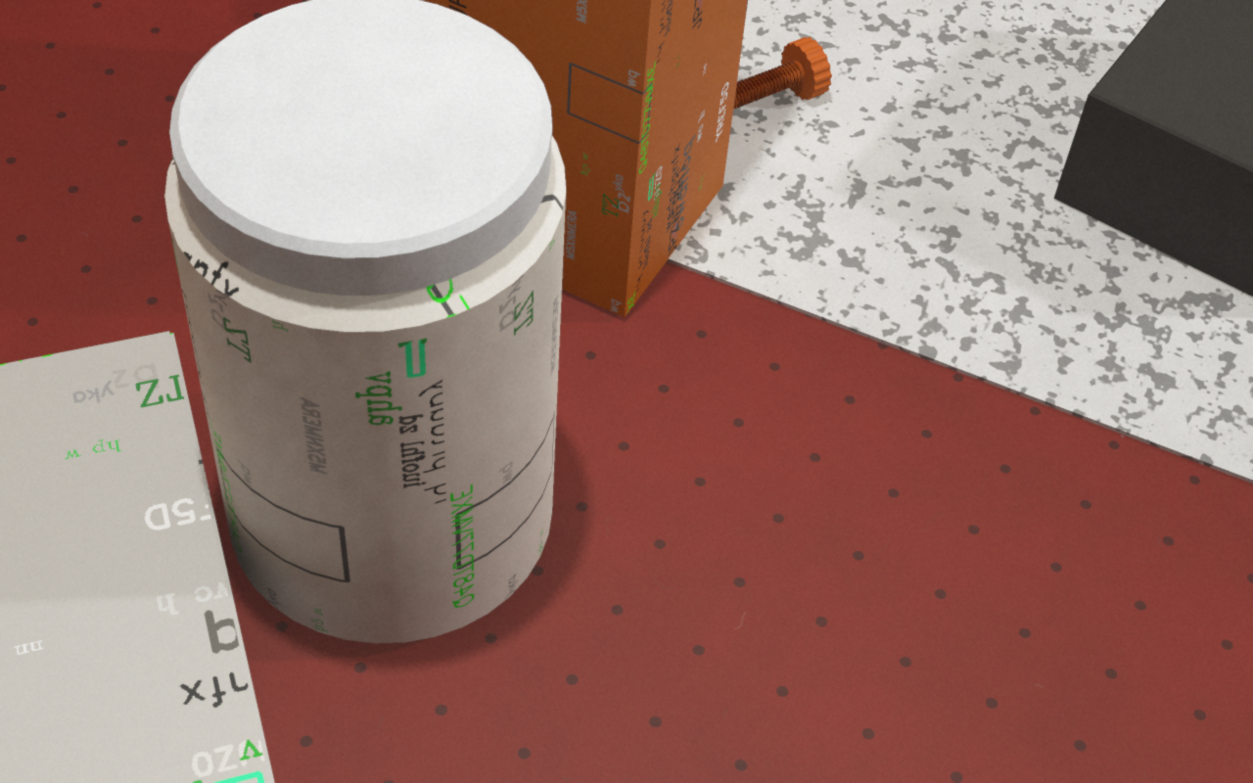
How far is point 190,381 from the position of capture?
0.52 meters

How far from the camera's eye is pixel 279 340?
376mm

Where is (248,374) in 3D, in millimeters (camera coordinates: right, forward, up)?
(-80, 391, 4)

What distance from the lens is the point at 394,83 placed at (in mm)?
386

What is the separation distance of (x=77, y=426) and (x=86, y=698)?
0.258 feet

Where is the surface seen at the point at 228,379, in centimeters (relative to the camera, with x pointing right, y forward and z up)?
(-8.5, 39.9, 0.3)

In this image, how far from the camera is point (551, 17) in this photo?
0.47 meters

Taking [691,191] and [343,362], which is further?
[691,191]

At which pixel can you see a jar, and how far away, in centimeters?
(374, 308), 37.0 centimeters

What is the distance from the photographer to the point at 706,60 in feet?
1.66

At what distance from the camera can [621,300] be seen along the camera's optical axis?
0.54 metres

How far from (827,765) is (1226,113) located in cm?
23.1

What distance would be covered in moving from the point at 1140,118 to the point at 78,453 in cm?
31.1

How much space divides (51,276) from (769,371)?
0.21 m

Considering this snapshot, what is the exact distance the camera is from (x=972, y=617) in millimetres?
485

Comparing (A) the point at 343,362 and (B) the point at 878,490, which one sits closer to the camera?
(A) the point at 343,362

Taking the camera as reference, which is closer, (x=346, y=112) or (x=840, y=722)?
(x=346, y=112)

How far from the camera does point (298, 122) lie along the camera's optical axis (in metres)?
0.38
